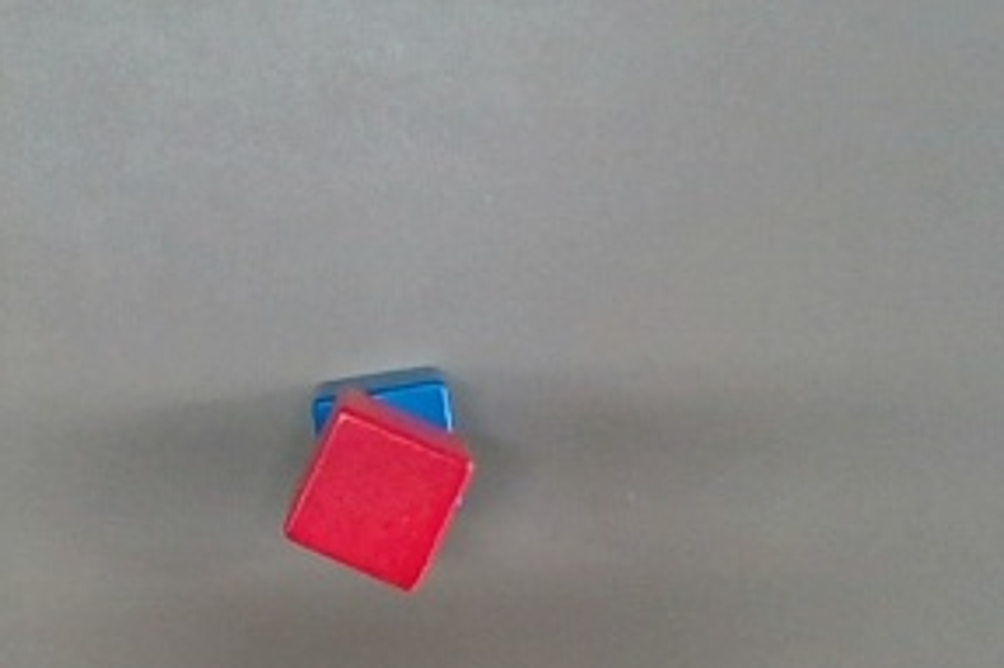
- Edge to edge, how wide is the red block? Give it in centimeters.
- I'd say 5.0cm.
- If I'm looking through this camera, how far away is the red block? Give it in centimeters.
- Approximately 44.6cm.
